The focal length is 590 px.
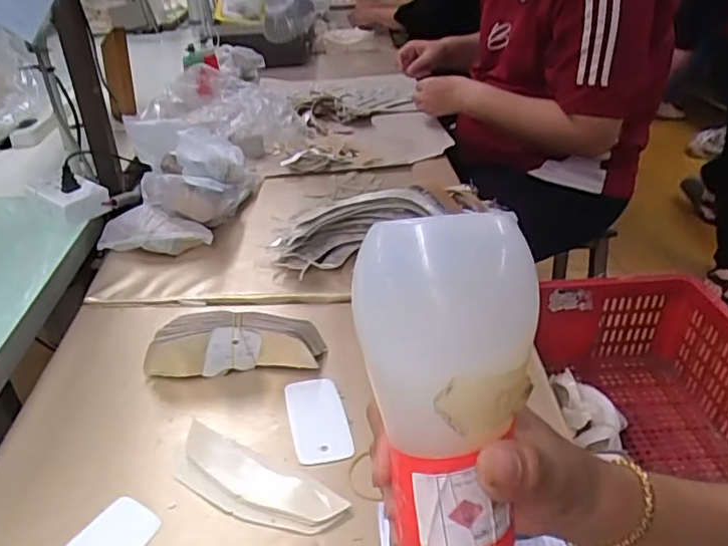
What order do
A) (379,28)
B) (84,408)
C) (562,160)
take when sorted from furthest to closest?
(379,28)
(562,160)
(84,408)

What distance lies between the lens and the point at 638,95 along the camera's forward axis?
1.060 metres

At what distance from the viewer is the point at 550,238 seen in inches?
47.19

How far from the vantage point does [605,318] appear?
1.090m

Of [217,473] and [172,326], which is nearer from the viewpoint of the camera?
[217,473]

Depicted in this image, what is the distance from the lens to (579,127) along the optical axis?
3.573ft

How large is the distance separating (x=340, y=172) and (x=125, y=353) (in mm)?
503

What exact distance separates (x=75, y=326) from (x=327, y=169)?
19.75 inches

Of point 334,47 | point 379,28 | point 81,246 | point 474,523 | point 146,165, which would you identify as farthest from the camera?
point 379,28

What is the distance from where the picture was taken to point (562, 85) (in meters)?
1.030

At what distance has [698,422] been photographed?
1.015 metres

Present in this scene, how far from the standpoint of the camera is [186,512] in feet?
1.546

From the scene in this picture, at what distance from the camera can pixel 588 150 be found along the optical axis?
111.1 cm

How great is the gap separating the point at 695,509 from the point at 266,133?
35.22 inches

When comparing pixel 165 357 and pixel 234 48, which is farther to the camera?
pixel 234 48

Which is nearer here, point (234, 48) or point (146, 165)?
point (146, 165)

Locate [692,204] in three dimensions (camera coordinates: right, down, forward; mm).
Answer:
(1300, -274, 2460)

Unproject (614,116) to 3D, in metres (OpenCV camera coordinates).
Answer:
(0.425, -0.267, 1.047)

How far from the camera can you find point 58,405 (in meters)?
0.561

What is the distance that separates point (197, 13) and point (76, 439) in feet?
5.388

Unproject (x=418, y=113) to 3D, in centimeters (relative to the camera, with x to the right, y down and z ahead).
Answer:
(10.8, -32.4, 121.4)

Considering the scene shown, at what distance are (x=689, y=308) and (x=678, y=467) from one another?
26.8 centimetres

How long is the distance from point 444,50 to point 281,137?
1.566ft
